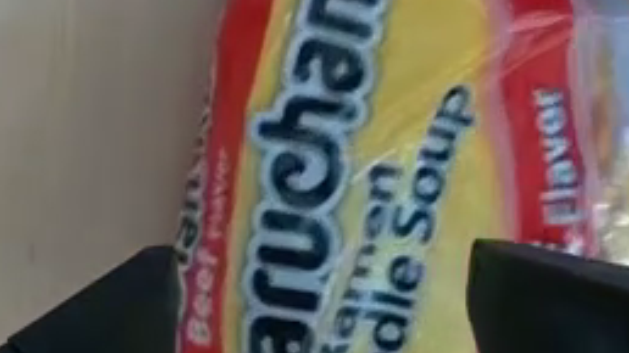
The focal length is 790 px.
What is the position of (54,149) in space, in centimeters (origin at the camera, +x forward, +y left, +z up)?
(13.0, 4.4, 0.5)

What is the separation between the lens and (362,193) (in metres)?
0.133

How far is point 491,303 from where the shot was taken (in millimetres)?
101

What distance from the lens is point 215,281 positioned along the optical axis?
12.6 cm

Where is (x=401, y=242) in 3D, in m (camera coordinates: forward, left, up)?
(0.138, -0.014, -0.011)

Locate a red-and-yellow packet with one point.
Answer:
[401, 271]

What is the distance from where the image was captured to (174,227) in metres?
0.142

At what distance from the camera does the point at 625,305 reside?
77 millimetres

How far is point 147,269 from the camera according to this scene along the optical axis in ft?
0.309

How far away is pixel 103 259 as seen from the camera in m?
0.137

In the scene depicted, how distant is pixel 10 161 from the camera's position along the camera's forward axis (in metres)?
0.127
